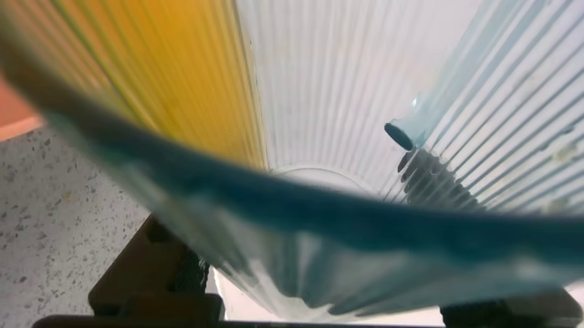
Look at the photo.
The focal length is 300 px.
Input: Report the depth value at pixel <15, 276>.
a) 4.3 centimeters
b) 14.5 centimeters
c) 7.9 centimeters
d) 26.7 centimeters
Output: b
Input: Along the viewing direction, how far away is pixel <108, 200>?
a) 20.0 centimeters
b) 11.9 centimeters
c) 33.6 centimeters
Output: a
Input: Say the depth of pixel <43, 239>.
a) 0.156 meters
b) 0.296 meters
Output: a
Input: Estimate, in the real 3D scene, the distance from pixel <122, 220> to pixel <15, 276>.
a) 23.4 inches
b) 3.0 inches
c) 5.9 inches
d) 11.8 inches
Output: b
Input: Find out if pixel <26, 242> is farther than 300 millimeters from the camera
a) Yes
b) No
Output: b
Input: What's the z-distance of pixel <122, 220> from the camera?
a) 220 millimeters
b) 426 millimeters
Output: a
